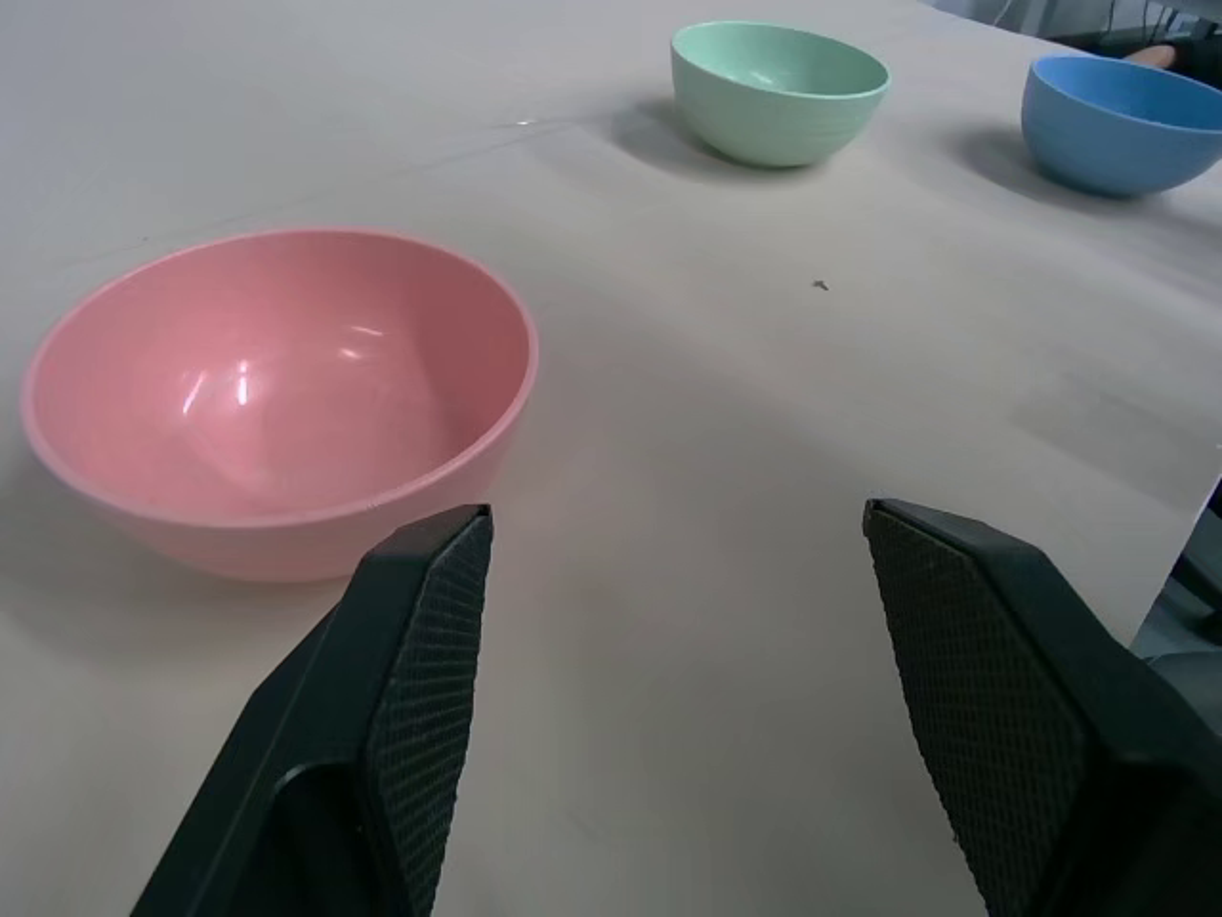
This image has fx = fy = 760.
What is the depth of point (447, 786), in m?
0.08
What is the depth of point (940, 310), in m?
0.35
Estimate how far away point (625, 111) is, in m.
0.48
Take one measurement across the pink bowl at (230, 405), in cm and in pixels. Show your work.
Actual size ≈ 12.0 cm
Edges: (21, 405), (524, 405)
Size in pixels = 524 - 21 = 503 px
